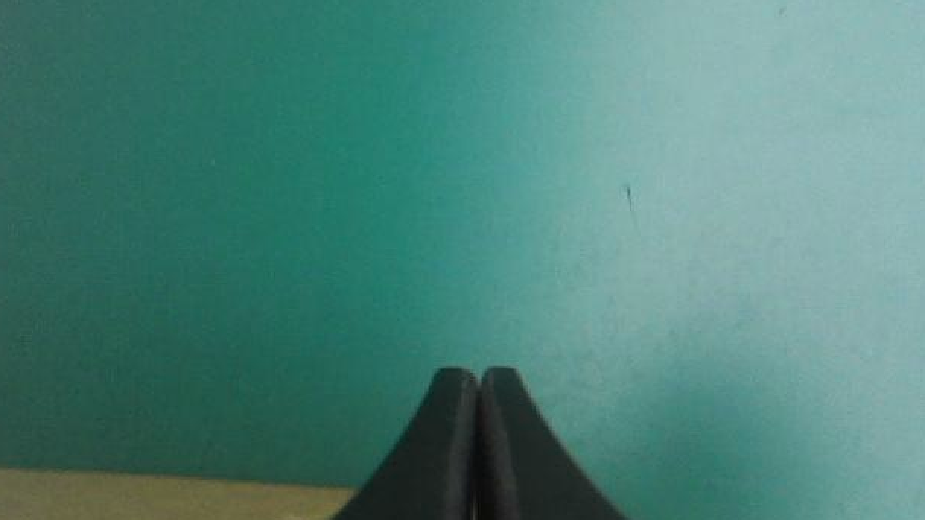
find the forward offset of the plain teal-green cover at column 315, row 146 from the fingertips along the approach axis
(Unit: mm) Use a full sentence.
Projected onto the approach axis, the distance from the fingertips to the plain teal-green cover comes to 220 mm.
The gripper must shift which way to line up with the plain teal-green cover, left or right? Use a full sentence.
The plain teal-green cover is positioned to the gripper's left.
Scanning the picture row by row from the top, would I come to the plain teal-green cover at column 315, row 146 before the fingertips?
Yes.
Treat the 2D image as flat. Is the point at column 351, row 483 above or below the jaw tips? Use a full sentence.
In the 2D image, the point at column 351, row 483 is below the jaw tips.
